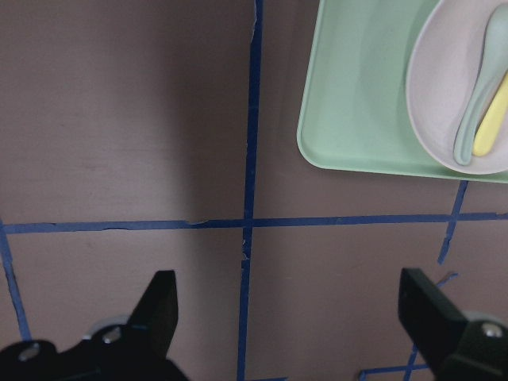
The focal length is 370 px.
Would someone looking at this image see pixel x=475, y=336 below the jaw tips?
yes
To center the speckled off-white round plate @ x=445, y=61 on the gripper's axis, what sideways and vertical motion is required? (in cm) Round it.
16 centimetres to the right; 12 centimetres up
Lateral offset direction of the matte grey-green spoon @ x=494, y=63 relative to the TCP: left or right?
right
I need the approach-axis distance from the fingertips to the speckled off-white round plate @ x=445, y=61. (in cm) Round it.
22 centimetres
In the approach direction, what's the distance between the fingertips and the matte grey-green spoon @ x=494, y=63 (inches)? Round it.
9 inches
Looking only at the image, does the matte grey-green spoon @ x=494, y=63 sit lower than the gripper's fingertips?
no
